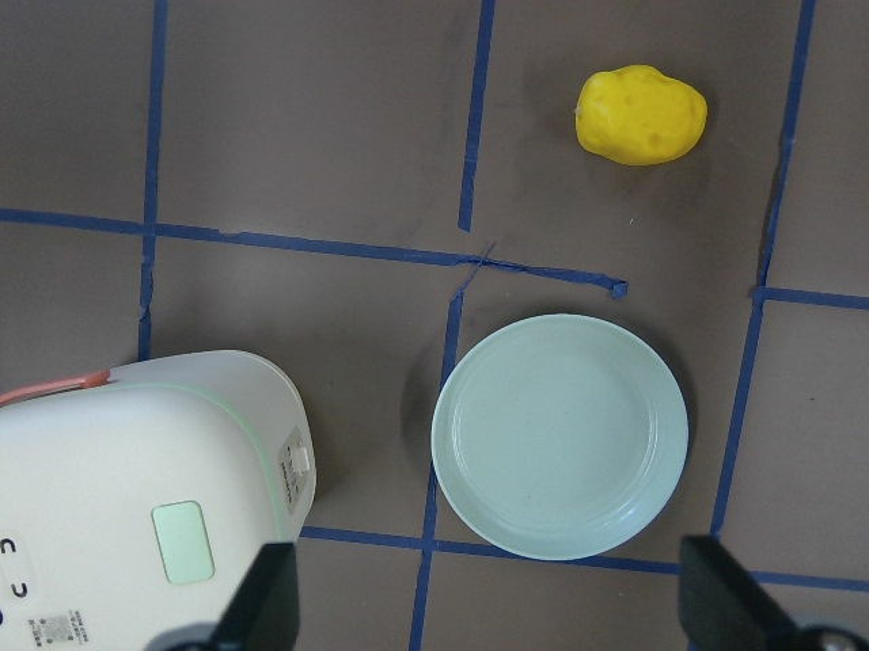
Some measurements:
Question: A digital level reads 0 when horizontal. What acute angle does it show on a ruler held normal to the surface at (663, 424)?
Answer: 67 deg.

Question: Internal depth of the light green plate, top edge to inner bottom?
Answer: 0.014 m.

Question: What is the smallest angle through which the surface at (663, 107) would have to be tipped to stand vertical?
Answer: 83 deg.

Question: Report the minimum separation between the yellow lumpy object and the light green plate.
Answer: 0.114 m.

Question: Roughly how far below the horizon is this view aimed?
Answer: 81 deg.

